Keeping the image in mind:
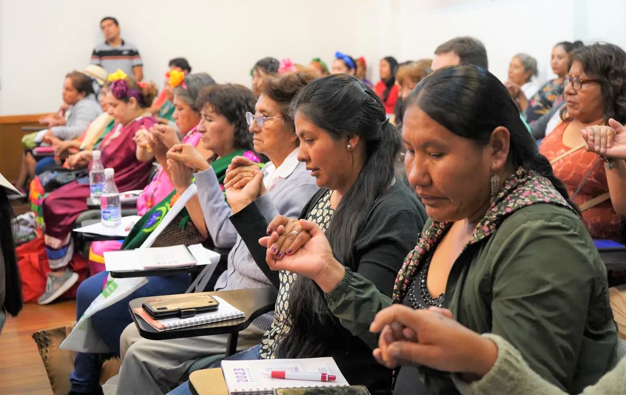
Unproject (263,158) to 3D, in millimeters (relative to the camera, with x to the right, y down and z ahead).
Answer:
(-220, -173, 2957)

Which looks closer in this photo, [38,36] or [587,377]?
[587,377]

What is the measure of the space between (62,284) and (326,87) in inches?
120

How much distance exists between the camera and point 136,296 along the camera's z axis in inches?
101

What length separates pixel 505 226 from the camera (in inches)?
42.8

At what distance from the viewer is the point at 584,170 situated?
8.36 ft

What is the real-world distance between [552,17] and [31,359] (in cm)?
504

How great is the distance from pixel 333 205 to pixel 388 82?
6471 millimetres

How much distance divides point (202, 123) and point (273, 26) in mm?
7353

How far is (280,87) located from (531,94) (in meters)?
4.38

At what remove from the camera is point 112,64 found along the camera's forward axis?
9039mm

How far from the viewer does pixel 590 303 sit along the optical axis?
1037 millimetres

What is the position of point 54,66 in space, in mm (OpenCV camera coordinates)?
(-3494, -1770, 8938)

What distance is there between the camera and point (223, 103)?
2.91 metres

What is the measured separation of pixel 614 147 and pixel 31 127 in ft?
21.7

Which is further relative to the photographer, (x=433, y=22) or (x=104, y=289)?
(x=433, y=22)

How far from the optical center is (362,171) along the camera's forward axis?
1719mm

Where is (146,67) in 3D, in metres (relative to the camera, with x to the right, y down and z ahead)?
(-2.37, -1.86, 9.44)

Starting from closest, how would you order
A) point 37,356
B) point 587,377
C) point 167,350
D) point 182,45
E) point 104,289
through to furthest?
point 587,377 → point 167,350 → point 104,289 → point 37,356 → point 182,45

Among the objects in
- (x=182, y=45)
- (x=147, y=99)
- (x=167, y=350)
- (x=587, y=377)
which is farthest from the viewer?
(x=182, y=45)

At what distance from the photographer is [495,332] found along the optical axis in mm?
1011

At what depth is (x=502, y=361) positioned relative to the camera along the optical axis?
0.91 metres

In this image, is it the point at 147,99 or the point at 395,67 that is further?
the point at 395,67
